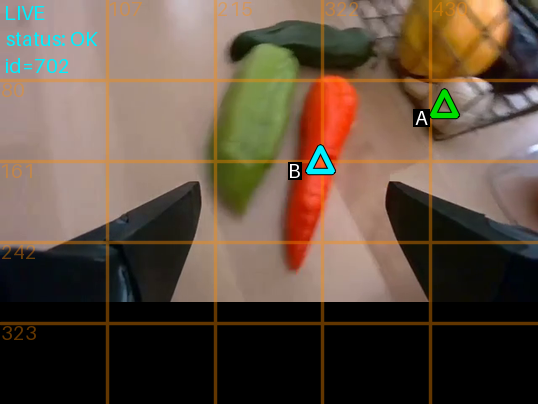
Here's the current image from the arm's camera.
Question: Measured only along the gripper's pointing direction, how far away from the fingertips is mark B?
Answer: About 8.2 cm.

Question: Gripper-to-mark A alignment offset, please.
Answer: Right by 13.9 cm / up by 1.3 cm.

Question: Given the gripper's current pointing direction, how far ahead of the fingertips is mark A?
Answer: About 13.5 cm.

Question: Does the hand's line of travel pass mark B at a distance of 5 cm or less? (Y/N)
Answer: Y.

